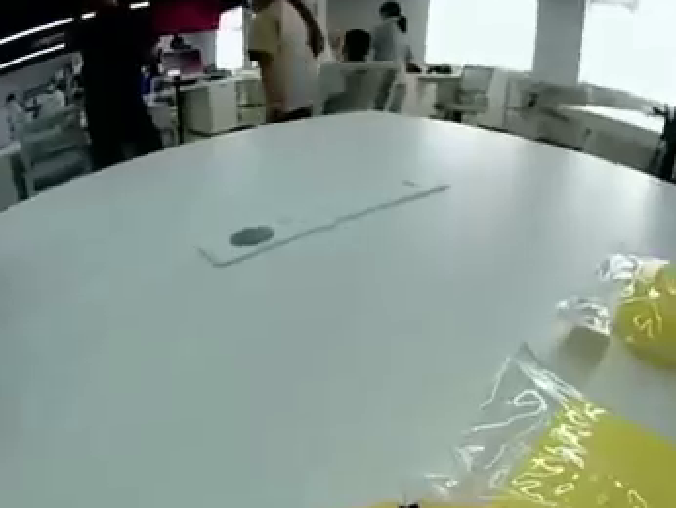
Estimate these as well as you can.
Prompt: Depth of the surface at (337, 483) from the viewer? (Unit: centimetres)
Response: 15.1 centimetres.

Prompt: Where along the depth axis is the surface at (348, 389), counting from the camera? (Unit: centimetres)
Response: It's about 20.1 centimetres away.

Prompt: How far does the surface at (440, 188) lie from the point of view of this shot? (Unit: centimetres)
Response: The surface at (440, 188) sits about 48.1 centimetres away.

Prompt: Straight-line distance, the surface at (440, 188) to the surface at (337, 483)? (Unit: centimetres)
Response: Looks like 39.2 centimetres.

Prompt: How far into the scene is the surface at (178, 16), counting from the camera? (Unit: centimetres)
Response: 261.8 centimetres or so.

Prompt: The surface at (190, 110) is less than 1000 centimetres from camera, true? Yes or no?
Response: yes

